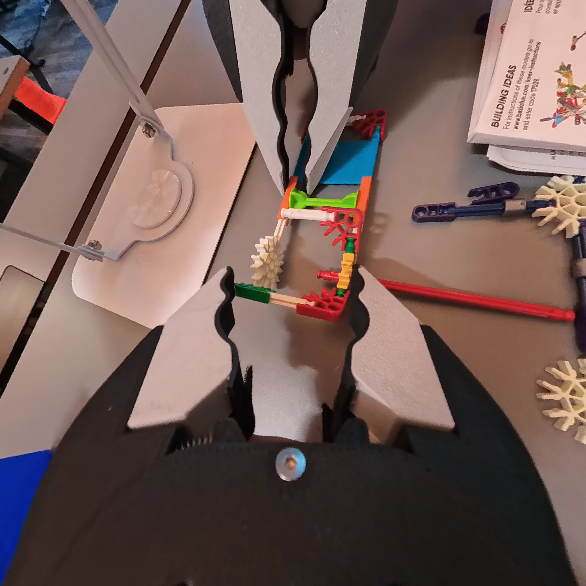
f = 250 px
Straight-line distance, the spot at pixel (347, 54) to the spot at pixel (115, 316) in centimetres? 26.4
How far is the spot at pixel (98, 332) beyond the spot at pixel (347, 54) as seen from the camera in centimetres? 10.7
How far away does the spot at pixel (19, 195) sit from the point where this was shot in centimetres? 34.5
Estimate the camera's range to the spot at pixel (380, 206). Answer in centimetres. 17.2
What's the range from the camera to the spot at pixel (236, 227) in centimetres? 20.8
